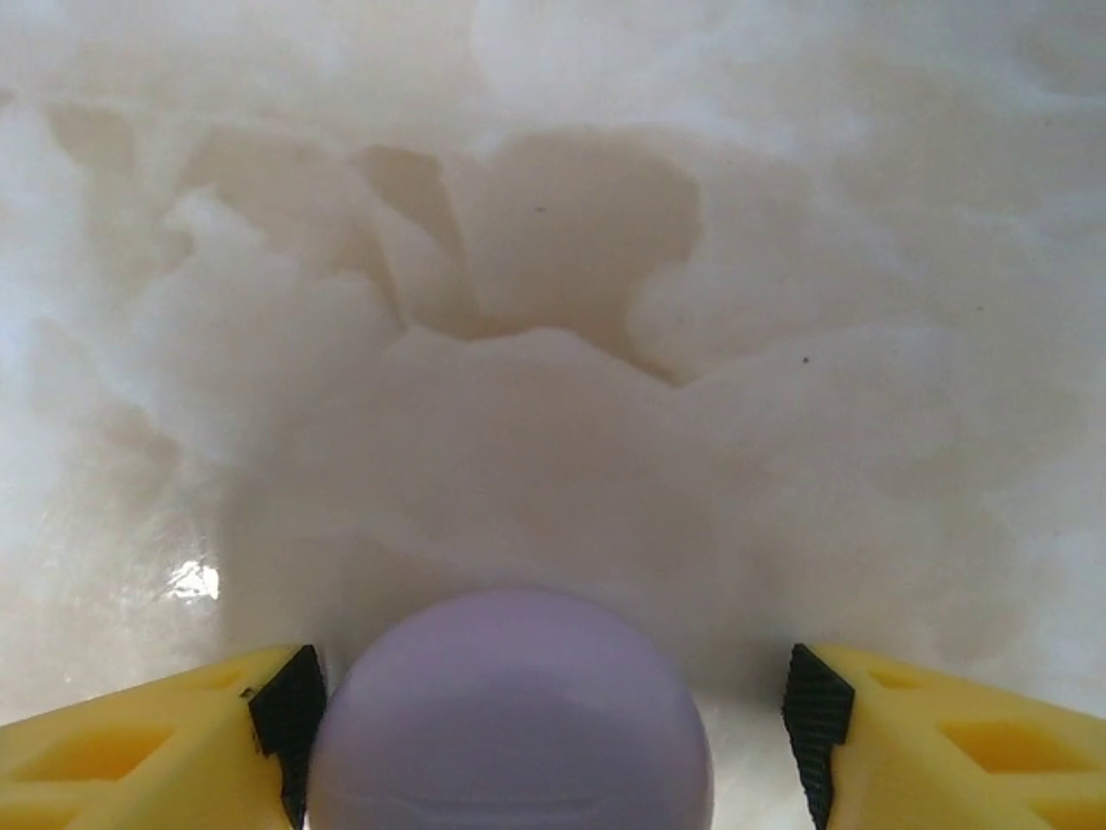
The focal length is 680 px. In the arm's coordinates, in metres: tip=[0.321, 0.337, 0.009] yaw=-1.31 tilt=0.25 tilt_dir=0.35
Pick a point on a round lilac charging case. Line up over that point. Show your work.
Round lilac charging case: pixel (508, 709)
Going straight down, the gripper lands at: (557, 679)
Gap right in the image ~ -0.005 m
Gap up in the image ~ 0.008 m, after correcting for the viewing angle (in raw pixels, the point is below the landing spot)
Image right, in the arm's axes = (cos(yaw), sin(yaw)) = (cos(-1.31), sin(-1.31)) = (0.258, -0.966)
Image up, in the arm's axes = (-sin(yaw), cos(yaw)) = (0.966, 0.258)
Move = gap right * image right + gap up * image up = -0.005 * (0.258, -0.966) + 0.008 * (0.966, 0.258) = (0.006, 0.007) m
Goal = tip + move = (0.321, 0.337) + (0.006, 0.007) = (0.327, 0.344) m
Distance to move = sqrt(0.006**2 + 0.007**2) = 0.009 m
Already lined up (within 0.02 m)? 0.009 < 0.02, so yes
